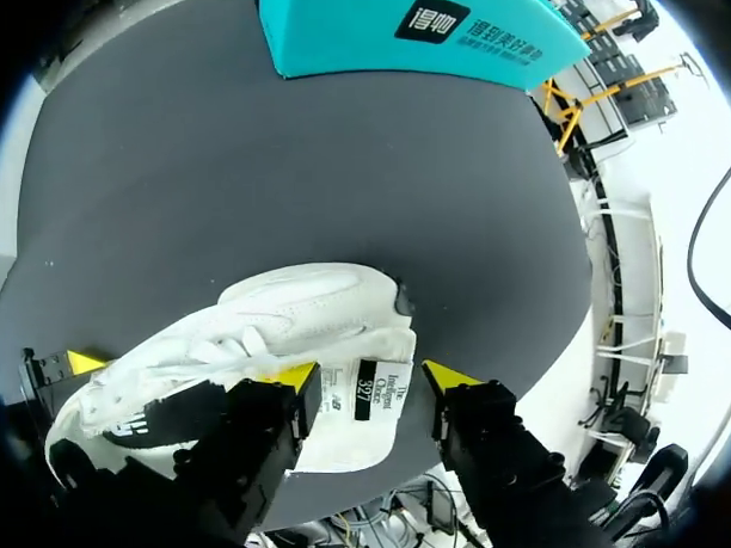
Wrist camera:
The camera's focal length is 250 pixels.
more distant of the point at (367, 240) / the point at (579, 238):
The point at (579, 238)
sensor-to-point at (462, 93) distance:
9.0 inches
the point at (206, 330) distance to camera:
5.3 inches
